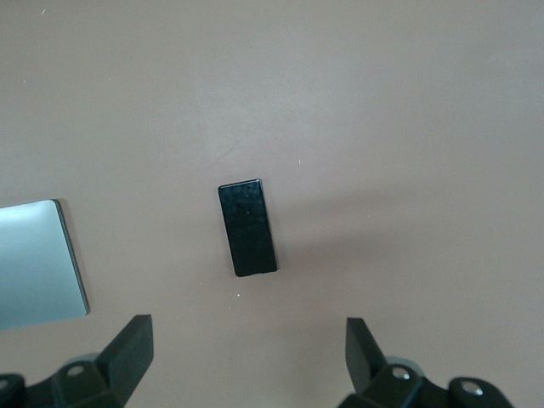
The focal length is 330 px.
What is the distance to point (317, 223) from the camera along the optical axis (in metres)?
0.55

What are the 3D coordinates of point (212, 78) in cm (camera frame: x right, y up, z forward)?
(-9.9, 20.2, 52.3)

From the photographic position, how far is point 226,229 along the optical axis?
554mm

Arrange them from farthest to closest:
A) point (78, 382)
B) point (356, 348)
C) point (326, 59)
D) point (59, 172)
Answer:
point (59, 172) > point (326, 59) > point (356, 348) > point (78, 382)

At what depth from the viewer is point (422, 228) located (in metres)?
0.55

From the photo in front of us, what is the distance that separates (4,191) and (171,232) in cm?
29.5

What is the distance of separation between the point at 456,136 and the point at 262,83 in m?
0.32

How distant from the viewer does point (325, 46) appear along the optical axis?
0.51 meters

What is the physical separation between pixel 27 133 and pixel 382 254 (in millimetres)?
628

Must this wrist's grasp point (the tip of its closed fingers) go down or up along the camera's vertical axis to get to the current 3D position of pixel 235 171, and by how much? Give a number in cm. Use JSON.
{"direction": "up", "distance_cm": 11.6}

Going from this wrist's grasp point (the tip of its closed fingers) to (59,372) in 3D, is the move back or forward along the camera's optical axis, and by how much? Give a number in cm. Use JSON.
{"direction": "back", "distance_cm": 5.5}

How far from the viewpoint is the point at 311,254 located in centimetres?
56.0

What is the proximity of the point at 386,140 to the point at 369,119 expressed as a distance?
0.144ft

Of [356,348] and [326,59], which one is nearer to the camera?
[356,348]

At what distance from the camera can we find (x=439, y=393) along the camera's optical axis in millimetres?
102

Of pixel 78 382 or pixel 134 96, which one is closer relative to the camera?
pixel 78 382

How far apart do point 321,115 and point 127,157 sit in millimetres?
326

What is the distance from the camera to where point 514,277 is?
1.822 feet

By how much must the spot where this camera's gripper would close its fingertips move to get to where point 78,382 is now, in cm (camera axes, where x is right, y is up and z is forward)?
(-5.0, 0.5, -6.3)

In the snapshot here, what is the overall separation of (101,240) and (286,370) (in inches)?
15.80

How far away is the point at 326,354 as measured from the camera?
58.6 cm

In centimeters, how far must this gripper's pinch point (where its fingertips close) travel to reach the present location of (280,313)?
43.4

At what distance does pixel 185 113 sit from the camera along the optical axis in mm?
532

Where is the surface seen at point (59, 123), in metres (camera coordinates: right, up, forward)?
(-0.356, 0.135, 0.540)

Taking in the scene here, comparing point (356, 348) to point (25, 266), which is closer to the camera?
point (356, 348)

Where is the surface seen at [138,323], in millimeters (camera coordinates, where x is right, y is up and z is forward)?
(-58, -50, 139)

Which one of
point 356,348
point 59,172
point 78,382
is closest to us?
point 78,382
